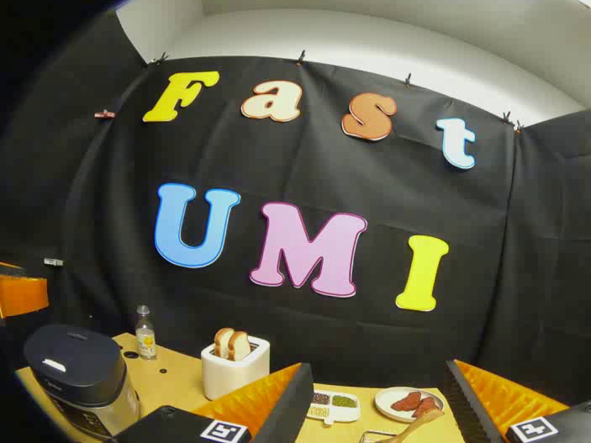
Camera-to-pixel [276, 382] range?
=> About 116 millimeters
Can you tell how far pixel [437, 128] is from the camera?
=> About 1008 millimeters
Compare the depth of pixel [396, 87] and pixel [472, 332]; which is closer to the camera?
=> Pixel [472, 332]
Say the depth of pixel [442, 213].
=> About 913 millimeters
